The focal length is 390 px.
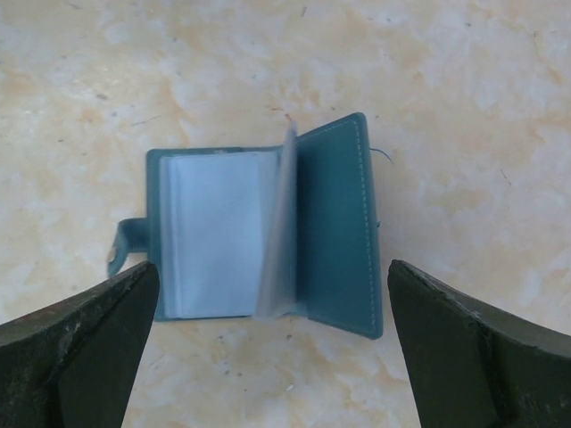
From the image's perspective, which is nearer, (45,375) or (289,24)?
(45,375)

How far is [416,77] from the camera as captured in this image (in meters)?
0.25

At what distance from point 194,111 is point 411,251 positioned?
0.16 meters

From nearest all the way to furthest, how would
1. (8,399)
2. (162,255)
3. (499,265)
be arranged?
1. (8,399)
2. (162,255)
3. (499,265)

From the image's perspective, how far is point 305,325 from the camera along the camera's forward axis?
0.24m

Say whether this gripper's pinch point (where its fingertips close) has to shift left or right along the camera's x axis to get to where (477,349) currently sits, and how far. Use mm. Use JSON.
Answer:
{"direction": "right", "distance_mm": 47}

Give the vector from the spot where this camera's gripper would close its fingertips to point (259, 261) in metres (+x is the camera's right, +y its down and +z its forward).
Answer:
(-0.011, 0.007, 0.082)

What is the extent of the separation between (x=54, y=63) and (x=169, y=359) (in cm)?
19.6

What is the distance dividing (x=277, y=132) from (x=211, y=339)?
0.439ft

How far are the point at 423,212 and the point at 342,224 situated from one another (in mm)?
85

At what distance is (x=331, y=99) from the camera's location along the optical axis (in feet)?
0.81

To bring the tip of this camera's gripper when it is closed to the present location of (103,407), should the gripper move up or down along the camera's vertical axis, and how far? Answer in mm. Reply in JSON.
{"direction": "down", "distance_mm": 30}

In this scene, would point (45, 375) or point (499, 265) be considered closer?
point (45, 375)

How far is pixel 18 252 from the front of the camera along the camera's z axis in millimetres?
229

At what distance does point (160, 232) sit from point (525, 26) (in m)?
0.28

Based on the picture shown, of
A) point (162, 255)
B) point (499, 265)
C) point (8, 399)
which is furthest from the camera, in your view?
point (499, 265)

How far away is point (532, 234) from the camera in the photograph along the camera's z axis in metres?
0.25

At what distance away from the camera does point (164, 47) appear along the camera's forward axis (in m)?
0.24

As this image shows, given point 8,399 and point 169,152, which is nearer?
point 8,399

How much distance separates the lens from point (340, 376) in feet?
0.78

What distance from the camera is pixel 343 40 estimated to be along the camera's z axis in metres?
0.25

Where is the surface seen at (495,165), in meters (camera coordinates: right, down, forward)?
(0.138, -0.032, 0.252)

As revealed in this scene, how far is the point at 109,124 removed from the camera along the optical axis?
0.24 metres

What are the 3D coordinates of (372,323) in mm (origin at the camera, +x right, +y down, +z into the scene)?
(39, 50, 174)

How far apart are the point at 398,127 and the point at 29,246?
9.45 inches

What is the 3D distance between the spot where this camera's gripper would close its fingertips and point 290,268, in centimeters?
7.1

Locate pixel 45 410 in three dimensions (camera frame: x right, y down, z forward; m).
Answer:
(-0.049, 0.040, 0.077)
